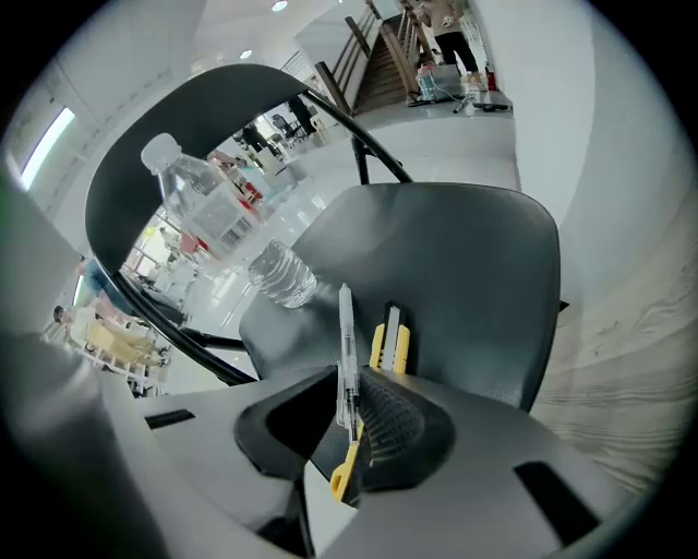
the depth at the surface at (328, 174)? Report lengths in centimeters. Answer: About 176.8 cm.
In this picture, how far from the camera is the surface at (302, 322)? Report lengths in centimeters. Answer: Estimated at 19.2 cm.
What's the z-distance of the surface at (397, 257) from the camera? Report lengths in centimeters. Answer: Around 18.0 cm.
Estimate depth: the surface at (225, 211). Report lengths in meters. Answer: About 0.108 m.
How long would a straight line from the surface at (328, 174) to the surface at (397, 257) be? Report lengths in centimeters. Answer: I'd say 207.2 cm.
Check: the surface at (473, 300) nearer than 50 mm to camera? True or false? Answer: false
